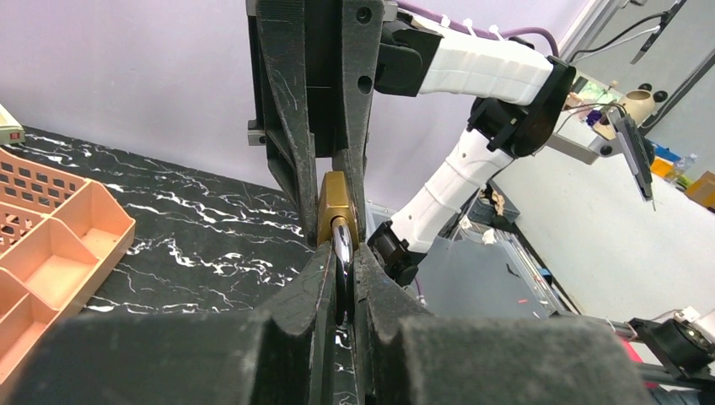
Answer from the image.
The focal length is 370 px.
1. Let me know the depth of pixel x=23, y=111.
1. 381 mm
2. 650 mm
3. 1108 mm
2.
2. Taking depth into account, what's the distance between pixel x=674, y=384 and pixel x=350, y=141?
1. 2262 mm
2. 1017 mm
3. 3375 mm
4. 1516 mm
2.
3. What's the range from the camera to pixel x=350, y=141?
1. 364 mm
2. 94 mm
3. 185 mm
3.
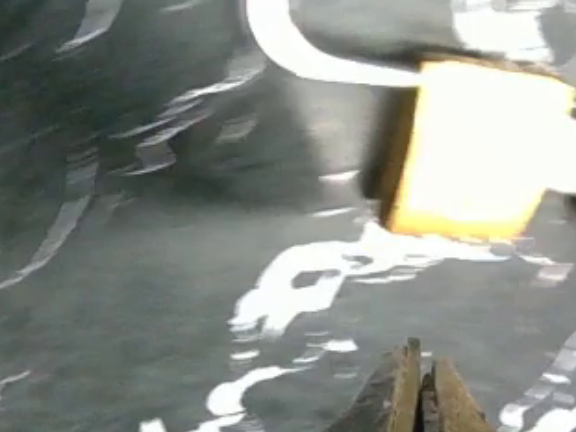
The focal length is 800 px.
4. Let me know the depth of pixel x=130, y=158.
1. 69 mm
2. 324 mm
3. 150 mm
3.
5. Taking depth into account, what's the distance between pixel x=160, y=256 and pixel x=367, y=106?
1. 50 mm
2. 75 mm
1.
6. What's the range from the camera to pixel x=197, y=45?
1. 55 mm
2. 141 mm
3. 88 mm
2.
